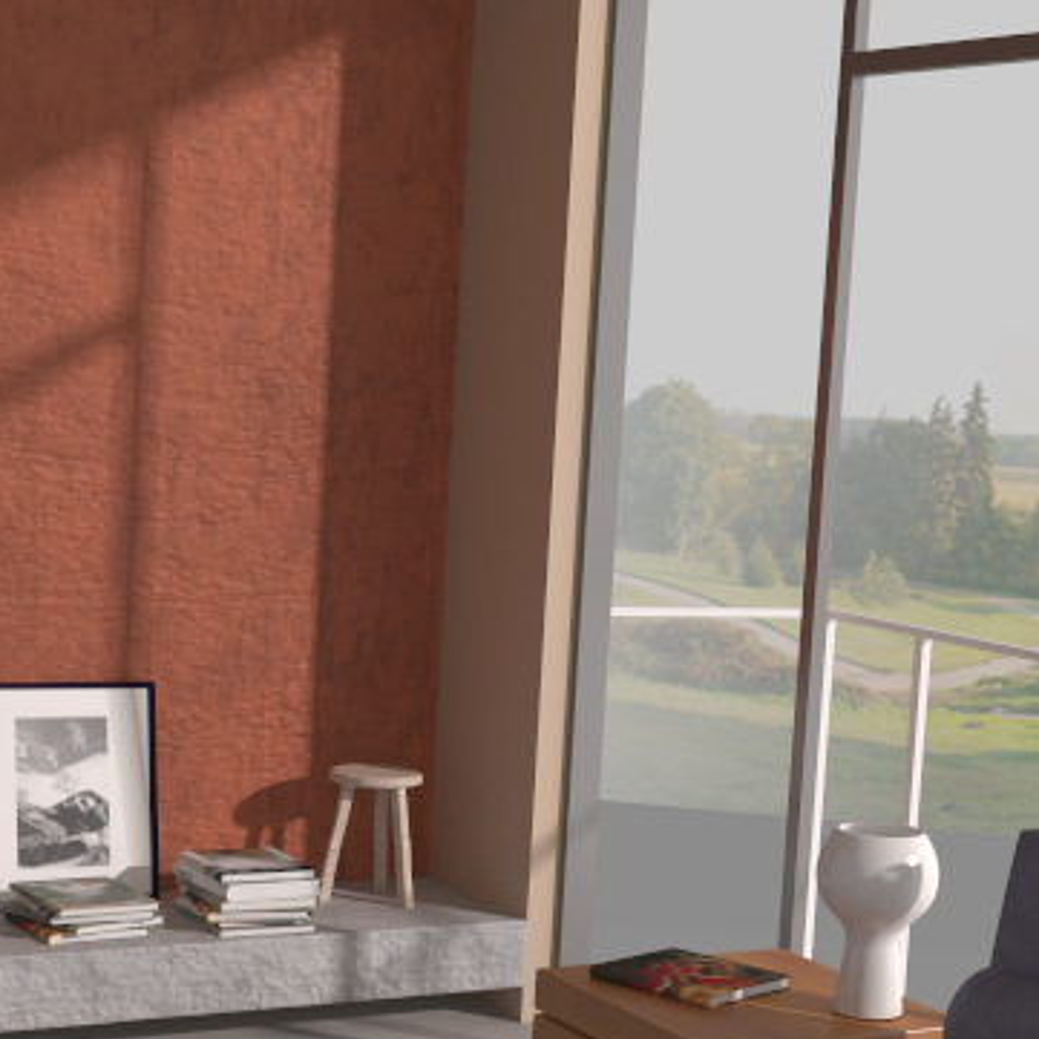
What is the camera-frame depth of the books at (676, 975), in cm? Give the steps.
Edge pixels: (604, 961), (779, 992)
Actual size parallel to the image plane ≈ 33.4 cm
Apparent size = √((779 − 604)² + (992 − 961)²) = 178 px
Focal length ≈ 2550 px
Depth = focal length × actual size / apparent size = 2550 × 33.4 / 178 = 478.5 cm
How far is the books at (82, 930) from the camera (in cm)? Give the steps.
Edge pixels: (5, 918), (158, 922)
Actual size parallel to the image plane ≈ 36.8 cm
Apparent size = √((158 − 5)² + (922 − 918)²) = 153 px
Depth = focal length × actual size / apparent size = 2550 × 36.8 / 153 = 613.3 cm
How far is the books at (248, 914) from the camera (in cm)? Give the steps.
Edge pixels: (181, 899), (314, 911)
Actual size parallel to the image plane ≈ 33.1 cm
Apparent size = √((314 − 181)² + (911 − 899)²) = 134 px
Depth = focal length × actual size / apparent size = 2550 × 33.1 / 134 = 629.9 cm
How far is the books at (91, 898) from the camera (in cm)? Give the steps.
Edge pixels: (7, 902), (157, 902)
Actual size parallel to the image plane ≈ 35.9 cm
Apparent size = 157 − 7 = 150 px
Depth = focal length × actual size / apparent size = 2550 × 35.9 / 150 = 610.3 cm
